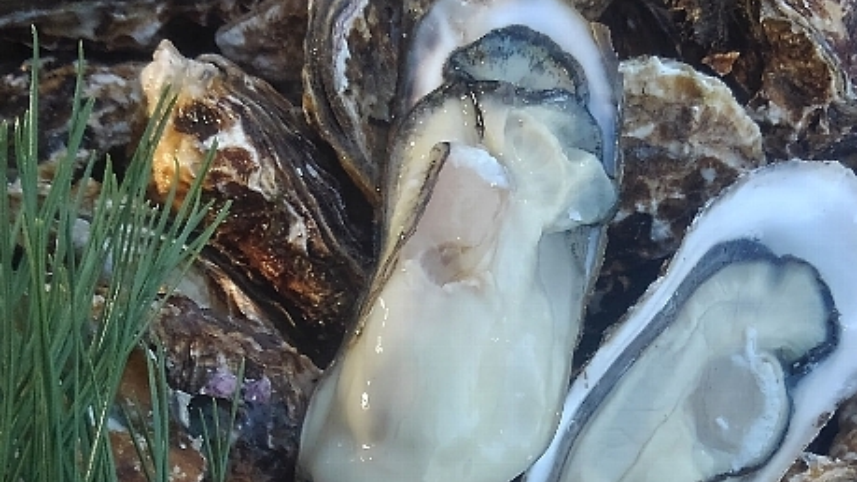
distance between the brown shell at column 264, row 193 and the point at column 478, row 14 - 0.057 metres.
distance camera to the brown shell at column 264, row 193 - 0.344 metres.
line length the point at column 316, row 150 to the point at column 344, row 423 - 0.067 metres.
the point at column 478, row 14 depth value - 0.335 metres.
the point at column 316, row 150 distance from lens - 0.356 metres.
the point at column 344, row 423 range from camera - 0.324 metres.
